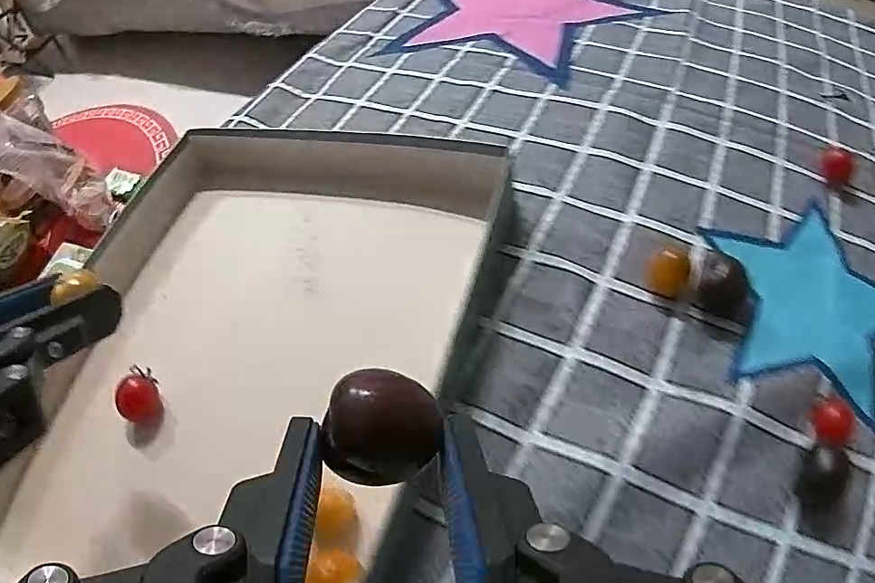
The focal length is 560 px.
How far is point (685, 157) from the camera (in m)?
0.278
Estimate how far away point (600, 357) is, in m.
0.222
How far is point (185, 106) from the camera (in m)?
1.556
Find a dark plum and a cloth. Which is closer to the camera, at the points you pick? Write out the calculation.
Dark plum: pixel (380, 425), depth ~ 11.3 cm
Cloth: pixel (618, 401), depth ~ 20.9 cm
Compare the depths: 11.3 < 20.9
Answer: dark plum
